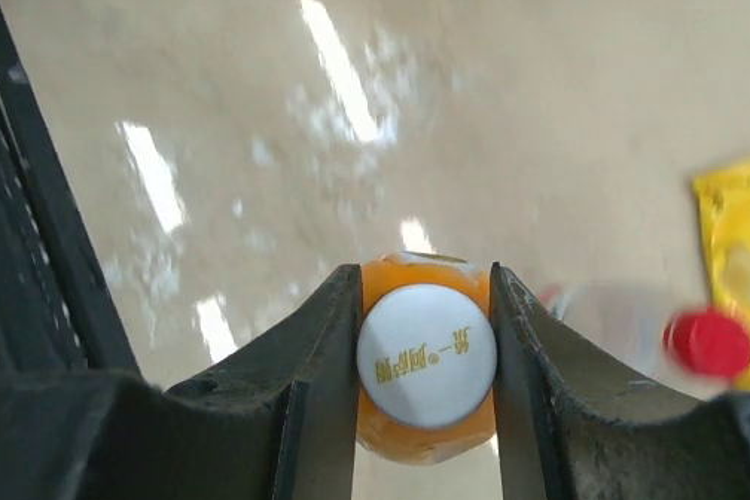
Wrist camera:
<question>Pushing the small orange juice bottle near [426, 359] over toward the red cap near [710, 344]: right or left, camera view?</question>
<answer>Right.</answer>
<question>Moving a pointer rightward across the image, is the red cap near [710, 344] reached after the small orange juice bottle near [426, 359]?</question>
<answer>Yes.</answer>
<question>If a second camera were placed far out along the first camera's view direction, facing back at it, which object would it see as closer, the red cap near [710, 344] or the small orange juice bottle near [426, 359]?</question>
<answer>The red cap.</answer>
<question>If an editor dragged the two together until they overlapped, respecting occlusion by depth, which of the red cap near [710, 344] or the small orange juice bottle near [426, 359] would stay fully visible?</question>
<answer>The small orange juice bottle.</answer>
